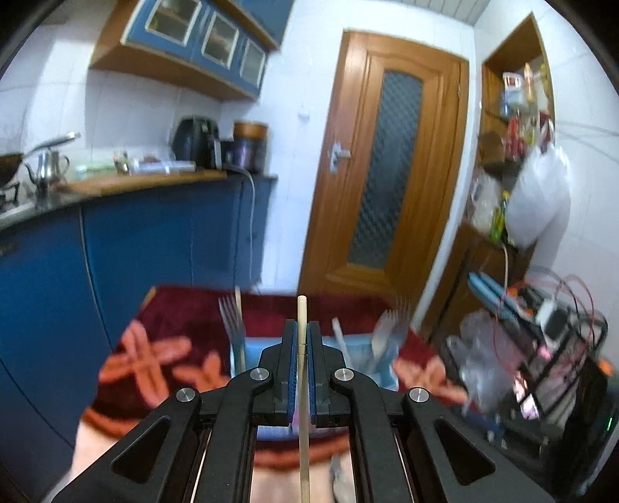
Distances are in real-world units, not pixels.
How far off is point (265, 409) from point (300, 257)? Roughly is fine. About 158 cm
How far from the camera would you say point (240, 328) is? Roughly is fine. About 22 cm
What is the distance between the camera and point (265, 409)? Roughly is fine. About 7 cm
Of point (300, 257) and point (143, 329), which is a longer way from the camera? Point (300, 257)
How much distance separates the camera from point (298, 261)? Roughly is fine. About 166 cm
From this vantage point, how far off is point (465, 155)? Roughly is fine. About 111 cm
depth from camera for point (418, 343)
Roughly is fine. About 43 cm
